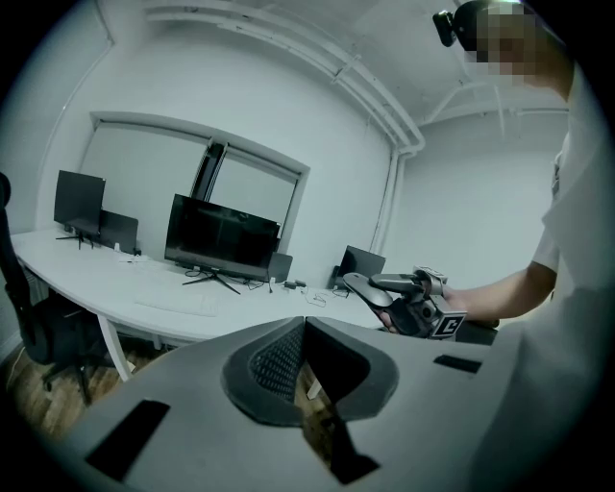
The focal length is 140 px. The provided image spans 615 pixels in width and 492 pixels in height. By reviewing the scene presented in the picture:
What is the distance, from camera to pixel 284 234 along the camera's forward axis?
1307mm

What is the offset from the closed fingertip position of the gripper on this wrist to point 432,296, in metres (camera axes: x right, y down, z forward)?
(0.227, 0.040, 0.099)

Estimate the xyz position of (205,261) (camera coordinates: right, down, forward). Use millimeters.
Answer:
(-560, 88, 715)

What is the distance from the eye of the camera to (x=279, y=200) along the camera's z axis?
1289mm

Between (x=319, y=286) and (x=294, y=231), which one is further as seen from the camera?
(x=319, y=286)

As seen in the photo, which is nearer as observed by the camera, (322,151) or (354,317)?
(354,317)

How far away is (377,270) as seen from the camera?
143.0cm

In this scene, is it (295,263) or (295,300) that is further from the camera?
(295,263)

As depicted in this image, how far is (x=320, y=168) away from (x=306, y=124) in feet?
1.43

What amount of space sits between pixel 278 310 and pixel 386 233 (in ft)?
5.38

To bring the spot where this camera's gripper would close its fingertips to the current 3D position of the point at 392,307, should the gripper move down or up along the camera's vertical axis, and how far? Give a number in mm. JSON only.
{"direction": "down", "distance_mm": 63}

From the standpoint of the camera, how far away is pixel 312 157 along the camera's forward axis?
1.16 meters

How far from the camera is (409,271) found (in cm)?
151.1

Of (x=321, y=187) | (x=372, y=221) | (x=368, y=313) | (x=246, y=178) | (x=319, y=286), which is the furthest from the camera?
(x=372, y=221)

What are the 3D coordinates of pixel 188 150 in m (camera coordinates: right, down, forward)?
(-0.913, -0.753, 0.829)

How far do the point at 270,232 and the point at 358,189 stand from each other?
45.27 inches

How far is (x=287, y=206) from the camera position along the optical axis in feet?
4.39

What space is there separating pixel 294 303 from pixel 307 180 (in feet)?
3.20

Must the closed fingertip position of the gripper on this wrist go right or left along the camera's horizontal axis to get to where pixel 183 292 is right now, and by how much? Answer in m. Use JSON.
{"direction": "left", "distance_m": 0.606}

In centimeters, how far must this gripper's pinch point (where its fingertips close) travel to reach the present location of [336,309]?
95.1

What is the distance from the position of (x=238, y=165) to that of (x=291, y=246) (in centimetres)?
82.7

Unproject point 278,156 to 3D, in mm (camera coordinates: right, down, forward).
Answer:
(-225, -745, 1077)

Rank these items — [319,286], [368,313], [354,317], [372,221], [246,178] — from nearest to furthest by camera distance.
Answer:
[354,317] < [368,313] < [246,178] < [319,286] < [372,221]

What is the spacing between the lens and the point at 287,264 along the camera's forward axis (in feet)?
3.65

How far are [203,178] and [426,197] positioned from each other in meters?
2.40

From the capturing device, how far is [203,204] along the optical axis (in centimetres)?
64.9

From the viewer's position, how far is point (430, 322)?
19.9 cm
